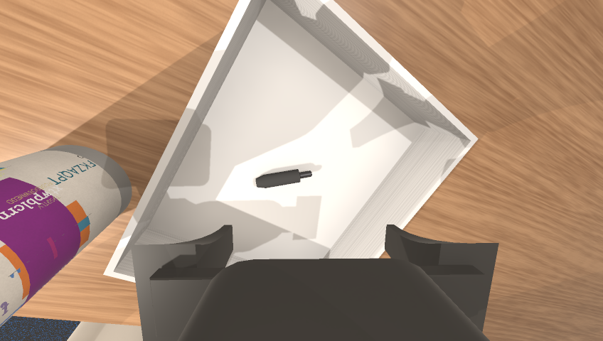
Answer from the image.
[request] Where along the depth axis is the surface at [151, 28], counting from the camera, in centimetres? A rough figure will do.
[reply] 14cm
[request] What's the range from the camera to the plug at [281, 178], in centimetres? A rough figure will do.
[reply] 18cm
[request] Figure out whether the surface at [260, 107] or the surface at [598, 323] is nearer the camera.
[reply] the surface at [260, 107]
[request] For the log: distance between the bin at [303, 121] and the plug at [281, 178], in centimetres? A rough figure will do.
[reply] 5cm
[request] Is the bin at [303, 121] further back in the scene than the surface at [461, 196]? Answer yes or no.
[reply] no
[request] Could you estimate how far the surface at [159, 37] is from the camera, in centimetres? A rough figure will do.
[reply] 14cm
